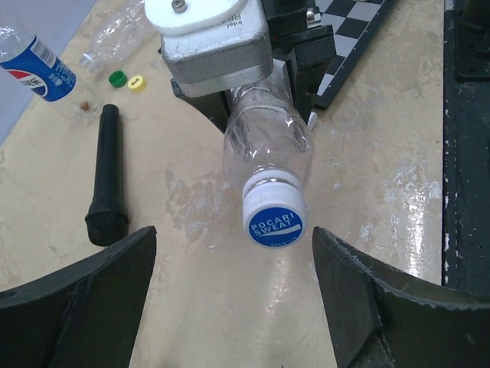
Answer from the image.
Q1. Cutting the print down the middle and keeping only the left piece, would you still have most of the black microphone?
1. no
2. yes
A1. 2

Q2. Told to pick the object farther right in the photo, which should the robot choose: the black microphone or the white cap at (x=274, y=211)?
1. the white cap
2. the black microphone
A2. 1

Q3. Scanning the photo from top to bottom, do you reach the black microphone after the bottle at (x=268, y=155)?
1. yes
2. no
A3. 1

